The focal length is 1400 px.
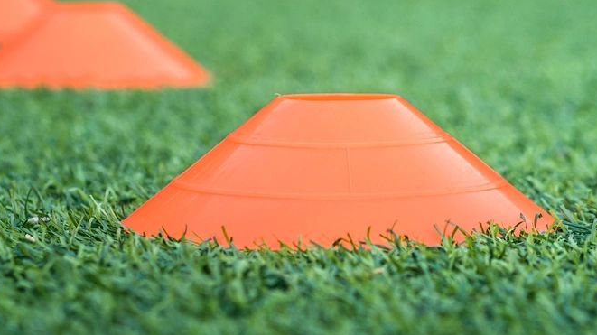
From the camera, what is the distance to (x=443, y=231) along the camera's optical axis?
1500 millimetres

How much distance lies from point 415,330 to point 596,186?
768mm

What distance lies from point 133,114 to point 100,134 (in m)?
0.22

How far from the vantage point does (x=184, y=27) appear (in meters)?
4.33

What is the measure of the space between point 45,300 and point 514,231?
1.76 feet

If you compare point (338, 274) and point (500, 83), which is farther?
point (500, 83)

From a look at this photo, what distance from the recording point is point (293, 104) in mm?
1607

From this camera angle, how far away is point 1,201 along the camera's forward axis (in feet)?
5.65

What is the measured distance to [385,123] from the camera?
62.8 inches

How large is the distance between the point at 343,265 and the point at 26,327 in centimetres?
34

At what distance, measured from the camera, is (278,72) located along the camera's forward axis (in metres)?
3.22

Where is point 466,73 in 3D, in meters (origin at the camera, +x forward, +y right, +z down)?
(3.17, 0.38, -0.21)

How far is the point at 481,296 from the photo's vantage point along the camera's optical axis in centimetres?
132

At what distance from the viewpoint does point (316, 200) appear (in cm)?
151

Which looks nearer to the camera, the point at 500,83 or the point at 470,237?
the point at 470,237

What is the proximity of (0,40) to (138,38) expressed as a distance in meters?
1.00

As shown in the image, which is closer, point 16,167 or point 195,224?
point 195,224

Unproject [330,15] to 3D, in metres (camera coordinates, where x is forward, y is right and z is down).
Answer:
(4.66, 0.10, -0.50)

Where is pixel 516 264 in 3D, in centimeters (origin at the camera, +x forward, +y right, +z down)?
(142, 22, 10)

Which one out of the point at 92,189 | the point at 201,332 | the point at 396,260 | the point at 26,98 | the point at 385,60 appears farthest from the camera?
the point at 385,60

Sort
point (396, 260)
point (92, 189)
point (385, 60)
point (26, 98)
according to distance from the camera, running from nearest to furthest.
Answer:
point (396, 260)
point (92, 189)
point (26, 98)
point (385, 60)

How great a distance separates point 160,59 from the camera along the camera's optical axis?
9.60 ft

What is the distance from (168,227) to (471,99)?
133cm
